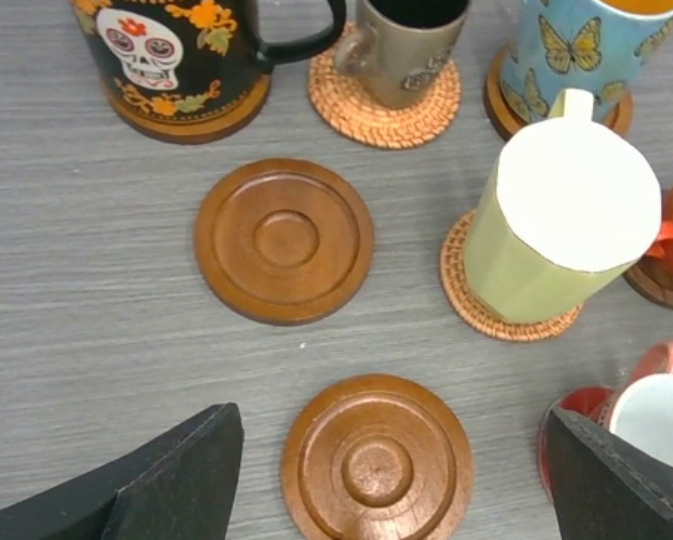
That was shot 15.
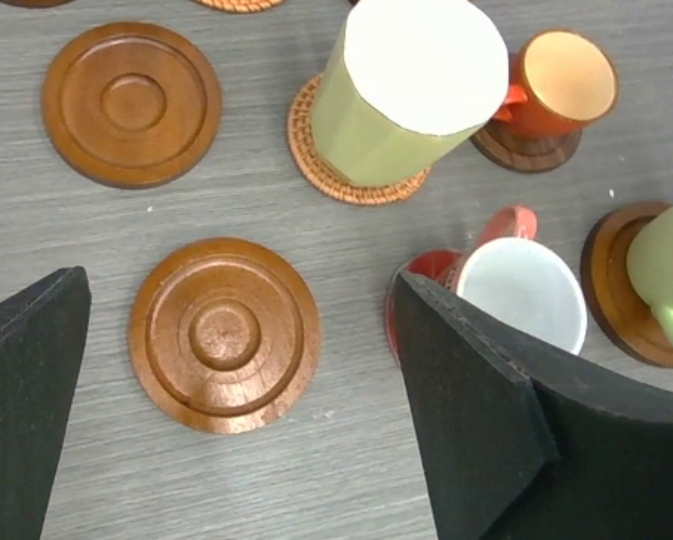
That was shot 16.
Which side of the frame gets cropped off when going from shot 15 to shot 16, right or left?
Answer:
Left
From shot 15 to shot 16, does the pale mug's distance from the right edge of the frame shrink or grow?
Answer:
Grow
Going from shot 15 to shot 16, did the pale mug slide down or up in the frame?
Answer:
Up
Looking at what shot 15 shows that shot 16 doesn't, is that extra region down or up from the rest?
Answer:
Up
